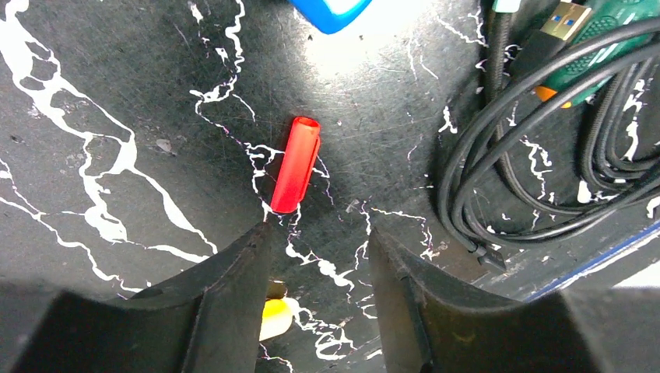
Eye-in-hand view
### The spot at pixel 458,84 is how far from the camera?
15.0 cm

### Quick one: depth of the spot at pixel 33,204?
13.1 cm

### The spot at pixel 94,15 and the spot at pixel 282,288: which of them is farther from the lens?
the spot at pixel 282,288

